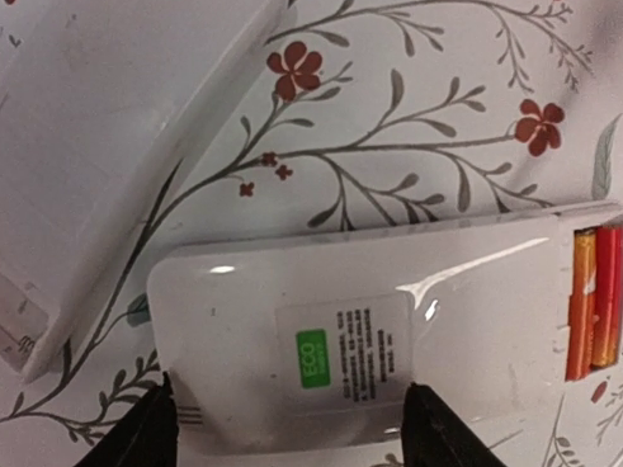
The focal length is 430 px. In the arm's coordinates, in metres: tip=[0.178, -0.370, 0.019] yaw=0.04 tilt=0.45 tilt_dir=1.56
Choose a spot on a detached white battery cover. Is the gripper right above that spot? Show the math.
Detached white battery cover: pixel (131, 72)
Going straight down, the gripper lands at: (291, 407)
Error right in the picture ~ -0.037 m
Error up in the picture ~ 0.079 m
Picture right, in the arm's axes = (cos(yaw), sin(yaw)) = (cos(0.04), sin(0.04)) = (0.999, 0.040)
Picture up, in the arm's axes = (-sin(yaw), cos(yaw)) = (-0.040, 0.999)
Move = error right * picture right + error up * picture up = -0.037 * (0.999, 0.040) + 0.079 * (-0.040, 0.999) = (-0.040, 0.077) m
Goal = tip + move = (0.178, -0.370) + (-0.040, 0.077) = (0.138, -0.293) m
Length of the move = sqrt((-0.040)**2 + 0.077**2) = 0.087 m
Lined up (within 0.02 m)? 0.087 >= 0.02, so no
